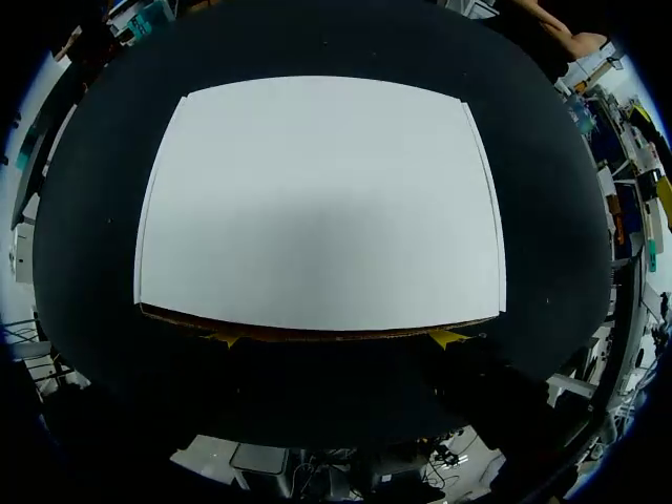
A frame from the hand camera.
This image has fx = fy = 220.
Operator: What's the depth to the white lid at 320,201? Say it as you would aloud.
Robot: Eight centimetres.
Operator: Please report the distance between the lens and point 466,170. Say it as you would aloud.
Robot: Eight centimetres.
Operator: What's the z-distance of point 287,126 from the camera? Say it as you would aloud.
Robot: Eight centimetres.
